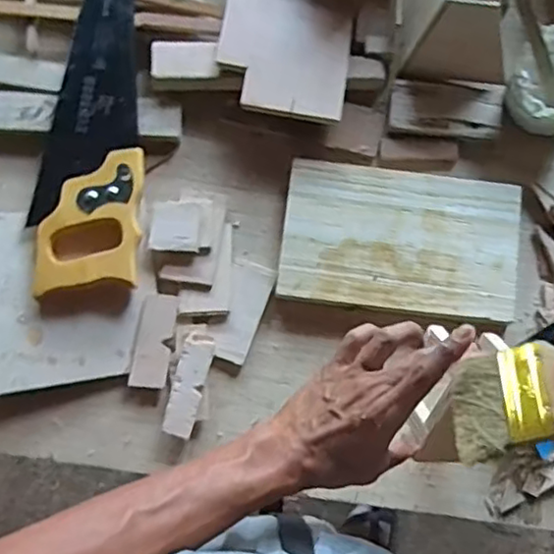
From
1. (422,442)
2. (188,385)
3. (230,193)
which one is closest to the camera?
(422,442)

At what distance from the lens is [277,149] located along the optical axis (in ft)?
2.247

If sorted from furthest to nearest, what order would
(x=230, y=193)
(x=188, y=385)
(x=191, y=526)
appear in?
(x=230, y=193), (x=188, y=385), (x=191, y=526)

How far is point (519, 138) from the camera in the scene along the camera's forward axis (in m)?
0.685

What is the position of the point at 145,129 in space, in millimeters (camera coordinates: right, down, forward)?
(-131, -148, 678)

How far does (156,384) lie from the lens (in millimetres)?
615

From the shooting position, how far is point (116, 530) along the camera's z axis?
37.9cm

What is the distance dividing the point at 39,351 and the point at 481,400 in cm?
40.9

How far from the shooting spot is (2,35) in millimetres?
714

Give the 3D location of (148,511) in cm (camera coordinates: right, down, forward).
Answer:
(-7.9, 14.5, 39.3)

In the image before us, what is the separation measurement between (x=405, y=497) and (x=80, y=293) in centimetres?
36.2

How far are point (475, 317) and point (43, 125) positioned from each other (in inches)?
18.73

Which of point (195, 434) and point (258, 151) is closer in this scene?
point (195, 434)

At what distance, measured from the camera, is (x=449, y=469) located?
58.2 cm

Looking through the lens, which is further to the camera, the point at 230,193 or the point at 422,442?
the point at 230,193

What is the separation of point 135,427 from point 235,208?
237 millimetres

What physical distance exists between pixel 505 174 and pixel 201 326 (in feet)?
1.178

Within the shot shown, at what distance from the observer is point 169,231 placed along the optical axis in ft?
2.121

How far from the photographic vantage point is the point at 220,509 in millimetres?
413

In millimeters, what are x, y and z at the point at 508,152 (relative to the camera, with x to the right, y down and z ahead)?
(250, -134, 685)

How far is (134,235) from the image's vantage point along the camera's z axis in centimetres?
63.3

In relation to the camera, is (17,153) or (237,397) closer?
(237,397)

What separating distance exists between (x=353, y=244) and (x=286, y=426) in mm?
232
